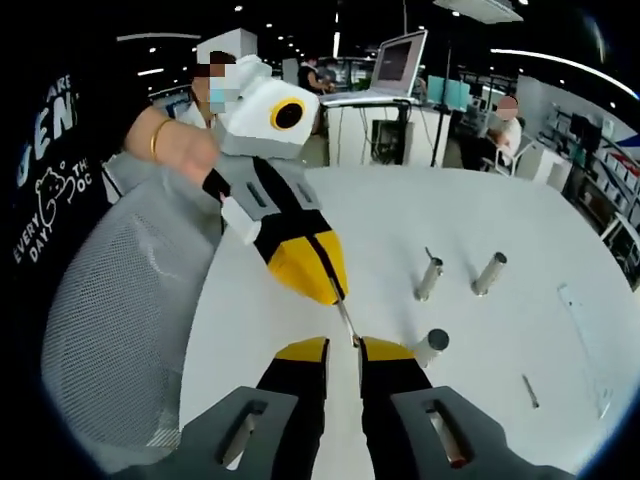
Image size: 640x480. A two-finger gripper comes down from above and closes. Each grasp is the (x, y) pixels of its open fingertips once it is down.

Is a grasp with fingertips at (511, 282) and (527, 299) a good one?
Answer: No

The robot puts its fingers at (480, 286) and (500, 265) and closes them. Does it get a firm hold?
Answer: Yes

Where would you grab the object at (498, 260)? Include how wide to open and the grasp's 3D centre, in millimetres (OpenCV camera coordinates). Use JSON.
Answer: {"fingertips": [[477, 257], [502, 292]], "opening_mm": 60, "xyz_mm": [192, 36, 207]}

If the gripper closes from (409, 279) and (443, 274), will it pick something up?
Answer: Yes

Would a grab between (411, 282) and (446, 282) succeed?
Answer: Yes

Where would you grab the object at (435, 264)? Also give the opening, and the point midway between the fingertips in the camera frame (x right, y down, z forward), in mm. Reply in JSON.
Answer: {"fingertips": [[415, 278], [441, 285]], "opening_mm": 31, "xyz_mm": [103, 40, 210]}

